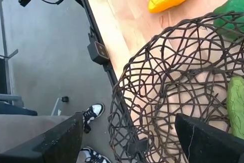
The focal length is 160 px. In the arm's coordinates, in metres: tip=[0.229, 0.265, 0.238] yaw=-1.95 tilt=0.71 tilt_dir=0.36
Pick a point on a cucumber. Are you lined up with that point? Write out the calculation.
Cucumber: pixel (242, 108)
Spot straight below the gripper: (184, 116)
Offset right in the picture ~ 0.090 m
Offset up in the picture ~ 0.013 m
Picture right, in the arm's axes = (cos(yaw), sin(yaw)) = (cos(-1.95), sin(-1.95)) = (-0.370, -0.929)
Picture up, in the arm's axes = (-sin(yaw), cos(yaw)) = (0.929, -0.370)
Move = offset right * picture right + offset up * picture up = 0.090 * (-0.370, -0.929) + 0.013 * (0.929, -0.370) = (-0.021, -0.088) m
Goal = tip + move = (0.229, 0.265) + (-0.021, -0.088) = (0.208, 0.177) m
Distance to move = sqrt((-0.021)**2 + (-0.088)**2) = 0.090 m
Lined up (within 0.02 m)? 0.090 >= 0.02, so no
